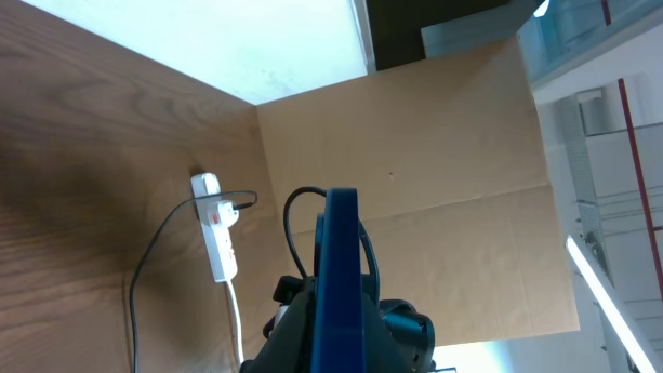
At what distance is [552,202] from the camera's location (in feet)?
3.013

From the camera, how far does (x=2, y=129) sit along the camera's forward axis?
34.8cm

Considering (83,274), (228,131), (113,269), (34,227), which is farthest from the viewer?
(228,131)

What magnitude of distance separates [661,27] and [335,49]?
2.035 m

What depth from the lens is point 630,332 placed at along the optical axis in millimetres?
2445

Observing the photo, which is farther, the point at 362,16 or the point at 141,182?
the point at 362,16

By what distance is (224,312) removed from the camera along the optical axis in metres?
0.675

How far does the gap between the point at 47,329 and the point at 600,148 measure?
3396 millimetres

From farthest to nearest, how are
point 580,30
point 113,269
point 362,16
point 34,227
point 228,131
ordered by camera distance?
point 580,30
point 228,131
point 362,16
point 113,269
point 34,227

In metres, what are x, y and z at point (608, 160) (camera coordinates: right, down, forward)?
(2.174, -0.204, 2.700)

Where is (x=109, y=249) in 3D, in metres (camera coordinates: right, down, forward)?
(-0.279, 0.079, 0.443)

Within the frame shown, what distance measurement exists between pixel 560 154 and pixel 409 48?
289.6cm

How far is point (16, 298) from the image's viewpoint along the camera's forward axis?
0.328 metres

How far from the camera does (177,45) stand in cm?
58.8

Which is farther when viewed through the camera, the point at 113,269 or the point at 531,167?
the point at 531,167

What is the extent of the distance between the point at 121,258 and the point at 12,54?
257 millimetres

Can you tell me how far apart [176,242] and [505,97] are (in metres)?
0.860

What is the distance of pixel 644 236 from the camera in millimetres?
2671

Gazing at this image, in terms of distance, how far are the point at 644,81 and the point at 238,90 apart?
2.976 meters

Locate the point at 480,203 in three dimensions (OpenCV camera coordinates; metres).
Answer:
(0.412, 0.048, 0.961)

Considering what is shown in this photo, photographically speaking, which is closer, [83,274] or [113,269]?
[83,274]

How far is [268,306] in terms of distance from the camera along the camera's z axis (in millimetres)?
889

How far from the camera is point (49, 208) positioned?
1.236 ft
